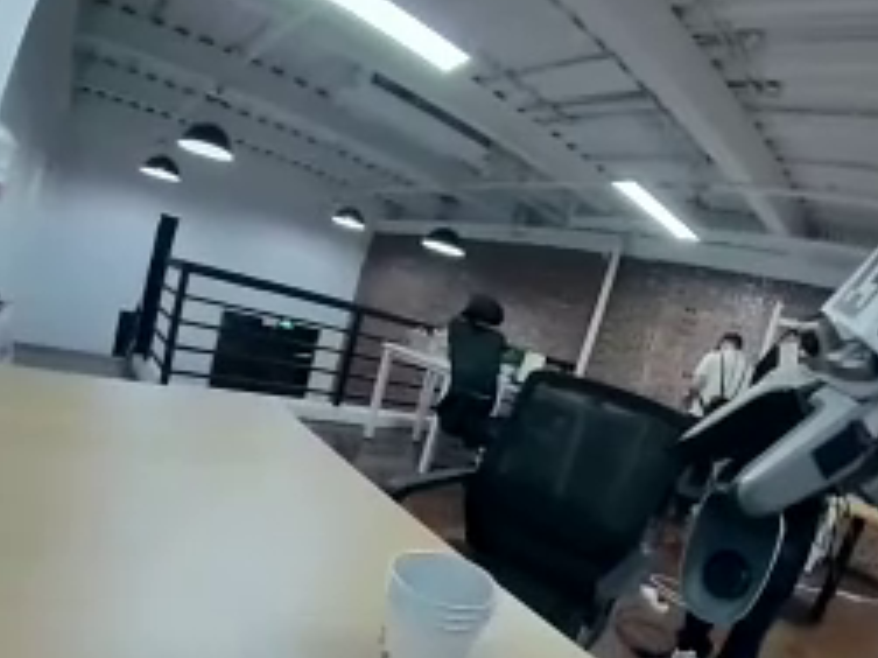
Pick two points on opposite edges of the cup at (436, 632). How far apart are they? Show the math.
True span ≈ 6.3 cm
Endpoints: (381, 626), (479, 638)
Apparent span = sqrt((479 - 381)^2 + (638 - 626)^2) = 99 px
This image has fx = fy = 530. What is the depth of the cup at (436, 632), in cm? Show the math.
Distance = focal length * true span / apparent span = 530 * 6.3 / 99 = 33.7 cm
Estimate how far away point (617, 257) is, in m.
5.155
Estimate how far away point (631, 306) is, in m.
5.204
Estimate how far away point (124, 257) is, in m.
4.696
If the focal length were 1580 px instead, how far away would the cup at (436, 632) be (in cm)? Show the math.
Distance = focal length * true span / apparent span = 1580 * 6.3 / 99 = 100.5 cm
